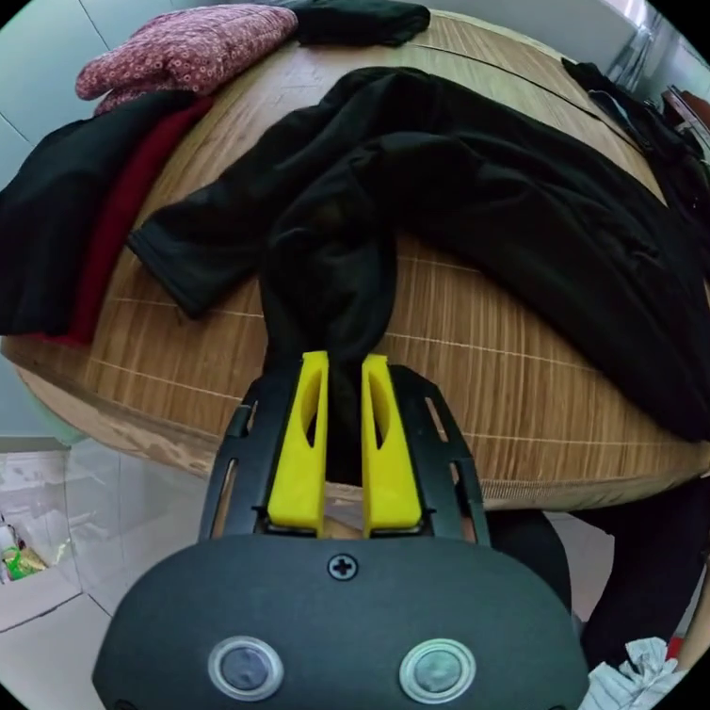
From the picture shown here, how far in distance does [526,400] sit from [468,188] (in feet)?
0.647

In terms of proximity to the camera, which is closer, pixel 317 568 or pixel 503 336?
pixel 317 568

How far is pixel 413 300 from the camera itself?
0.228 meters

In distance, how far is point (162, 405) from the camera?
205 mm

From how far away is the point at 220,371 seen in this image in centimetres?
21.3

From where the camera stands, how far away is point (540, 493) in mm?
192

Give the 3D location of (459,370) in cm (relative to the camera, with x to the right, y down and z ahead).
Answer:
(8.8, 1.3, 21.6)

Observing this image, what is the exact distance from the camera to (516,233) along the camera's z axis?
204 mm

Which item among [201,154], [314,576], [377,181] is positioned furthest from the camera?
[201,154]

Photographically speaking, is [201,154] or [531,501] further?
[201,154]

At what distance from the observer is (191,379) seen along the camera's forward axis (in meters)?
0.211

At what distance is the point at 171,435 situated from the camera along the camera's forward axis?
0.201m

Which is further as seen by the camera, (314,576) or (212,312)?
(212,312)

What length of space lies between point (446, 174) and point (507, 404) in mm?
205

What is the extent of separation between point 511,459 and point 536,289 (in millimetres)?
157

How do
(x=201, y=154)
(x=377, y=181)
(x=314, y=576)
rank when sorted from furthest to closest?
(x=201, y=154)
(x=377, y=181)
(x=314, y=576)

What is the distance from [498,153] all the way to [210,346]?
1.214ft

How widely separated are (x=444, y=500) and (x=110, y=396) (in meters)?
0.315

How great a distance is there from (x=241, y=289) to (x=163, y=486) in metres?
1.024

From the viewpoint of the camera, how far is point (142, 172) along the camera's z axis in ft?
0.760

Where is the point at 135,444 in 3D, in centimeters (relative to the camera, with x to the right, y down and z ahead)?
(-22.1, 9.0, 20.2)

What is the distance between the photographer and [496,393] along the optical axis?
21.2cm

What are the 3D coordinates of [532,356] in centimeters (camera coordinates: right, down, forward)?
(16.7, 0.0, 21.8)
